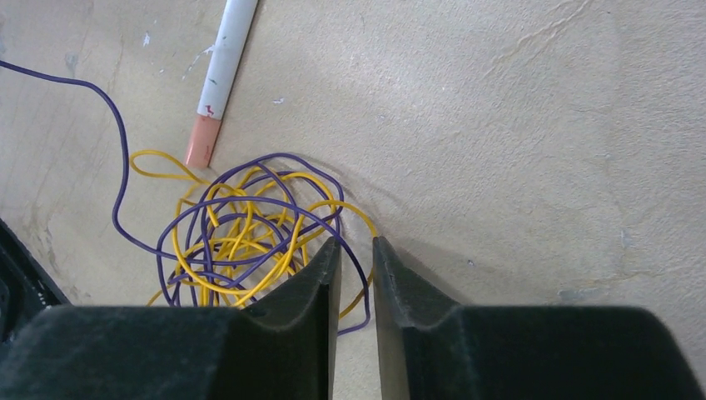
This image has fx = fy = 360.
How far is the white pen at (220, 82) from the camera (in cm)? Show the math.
Physical span: about 1.3 cm
Edges: (206, 78), (231, 86)
Apparent span = sqrt((231 - 206)^2 + (86 - 78)^2) = 26 px
Depth = focal length * physical span / apparent span = 360 * 1.3 / 26 = 18.0 cm
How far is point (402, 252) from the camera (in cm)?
15.9
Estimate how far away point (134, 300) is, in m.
0.254
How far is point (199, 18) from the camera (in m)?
0.196
